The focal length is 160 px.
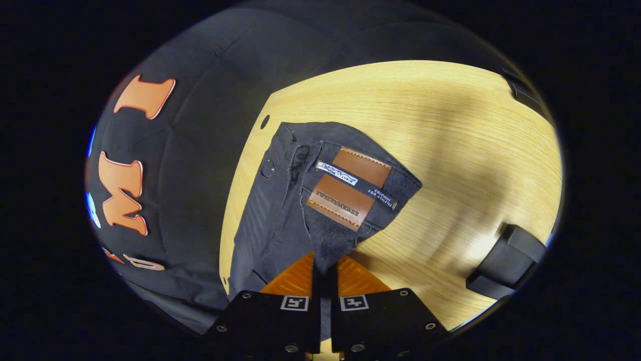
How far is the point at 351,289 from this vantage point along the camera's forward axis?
0.075 meters

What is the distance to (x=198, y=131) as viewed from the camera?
0.402m

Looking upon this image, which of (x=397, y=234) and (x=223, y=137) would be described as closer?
(x=397, y=234)

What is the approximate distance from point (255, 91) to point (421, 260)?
26.97 inches

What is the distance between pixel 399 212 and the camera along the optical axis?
0.113m

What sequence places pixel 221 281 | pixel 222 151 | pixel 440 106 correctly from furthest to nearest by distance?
1. pixel 221 281
2. pixel 222 151
3. pixel 440 106

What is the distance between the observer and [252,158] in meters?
0.432

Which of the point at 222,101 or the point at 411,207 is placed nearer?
the point at 411,207

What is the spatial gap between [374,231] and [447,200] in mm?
64

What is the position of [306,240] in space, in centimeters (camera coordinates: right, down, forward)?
(-1.6, 6.8, 16.1)

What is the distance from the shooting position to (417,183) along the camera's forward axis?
0.105 m

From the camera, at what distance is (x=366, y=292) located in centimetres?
7.0

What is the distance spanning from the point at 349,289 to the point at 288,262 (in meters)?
0.117

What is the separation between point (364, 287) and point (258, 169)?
32.5cm

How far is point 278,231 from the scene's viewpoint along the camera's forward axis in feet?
0.681

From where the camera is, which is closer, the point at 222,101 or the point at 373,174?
the point at 373,174

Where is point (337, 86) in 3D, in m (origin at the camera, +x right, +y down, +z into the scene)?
(0.026, -0.184, 0.219)

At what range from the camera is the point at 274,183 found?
25.5cm

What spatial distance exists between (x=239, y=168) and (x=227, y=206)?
0.193m

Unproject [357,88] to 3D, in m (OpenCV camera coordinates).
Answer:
(0.050, -0.151, 0.182)

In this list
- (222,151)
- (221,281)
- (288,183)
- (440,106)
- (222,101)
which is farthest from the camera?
(221,281)

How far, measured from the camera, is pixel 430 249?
0.086m
